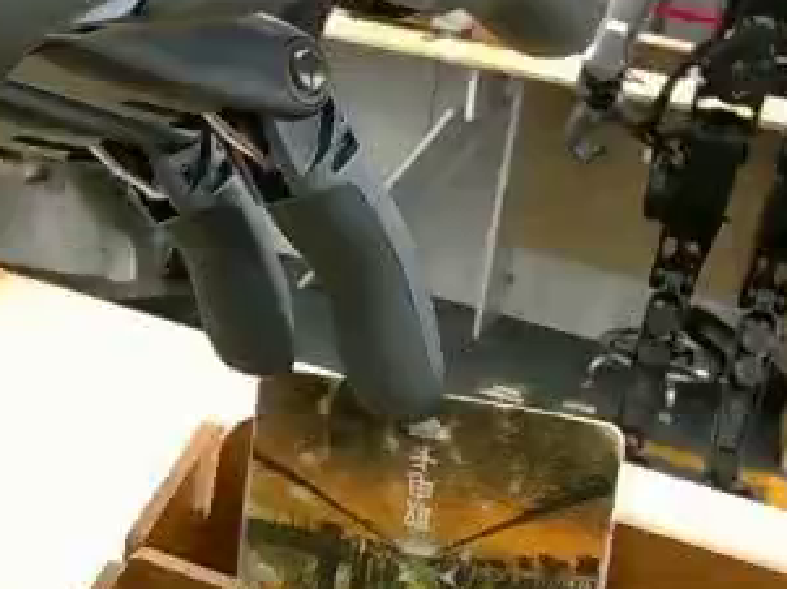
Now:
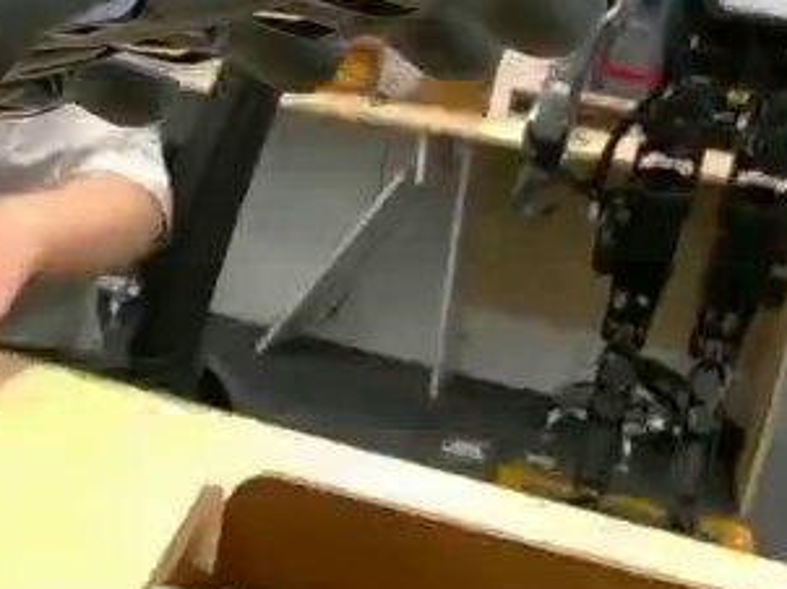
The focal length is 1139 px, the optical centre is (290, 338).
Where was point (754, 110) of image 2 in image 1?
out of view
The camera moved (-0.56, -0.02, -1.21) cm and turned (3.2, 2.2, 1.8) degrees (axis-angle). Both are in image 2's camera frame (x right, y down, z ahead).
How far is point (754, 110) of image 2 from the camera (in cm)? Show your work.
Match in image 1: out of view, so can't triangulate
Estimated depth ≈ 184.6 cm
